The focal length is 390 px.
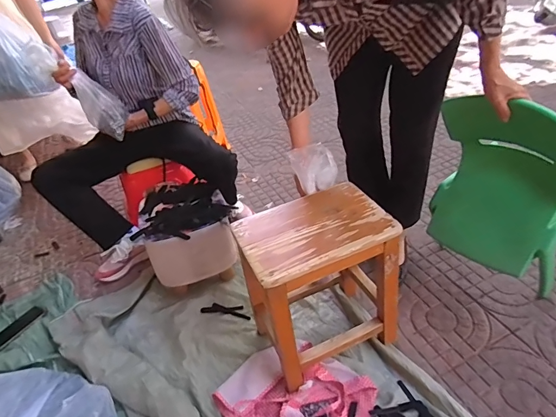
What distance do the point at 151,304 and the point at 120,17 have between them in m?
0.846

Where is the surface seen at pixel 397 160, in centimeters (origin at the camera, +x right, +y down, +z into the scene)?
(32.1, -12.8, 104.9)

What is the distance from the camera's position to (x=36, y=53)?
1.058 metres

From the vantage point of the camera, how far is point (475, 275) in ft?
3.749

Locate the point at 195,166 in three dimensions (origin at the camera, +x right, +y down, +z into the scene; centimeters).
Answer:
(-26.6, -13.4, 125.7)

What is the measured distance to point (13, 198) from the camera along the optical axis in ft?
5.366

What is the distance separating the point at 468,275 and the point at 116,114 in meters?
1.141

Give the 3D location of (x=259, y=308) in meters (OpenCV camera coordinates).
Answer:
(-0.044, 0.241, 0.942)

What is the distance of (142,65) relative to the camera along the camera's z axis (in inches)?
46.86

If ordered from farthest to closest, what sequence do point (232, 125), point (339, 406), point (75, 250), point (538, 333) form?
point (232, 125) > point (75, 250) > point (538, 333) > point (339, 406)

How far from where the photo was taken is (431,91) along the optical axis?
92.9 centimetres

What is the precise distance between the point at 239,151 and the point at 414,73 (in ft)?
3.592

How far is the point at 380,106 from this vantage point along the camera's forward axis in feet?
3.566

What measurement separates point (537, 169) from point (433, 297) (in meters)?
0.433

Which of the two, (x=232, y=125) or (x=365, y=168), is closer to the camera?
(x=365, y=168)

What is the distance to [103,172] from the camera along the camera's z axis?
4.321ft

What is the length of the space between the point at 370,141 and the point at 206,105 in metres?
0.833

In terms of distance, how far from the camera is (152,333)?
3.515 feet

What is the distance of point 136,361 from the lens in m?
0.989

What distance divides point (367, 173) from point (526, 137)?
40.3cm

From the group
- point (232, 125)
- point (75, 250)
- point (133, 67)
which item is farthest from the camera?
point (232, 125)

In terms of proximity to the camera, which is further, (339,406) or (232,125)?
(232,125)
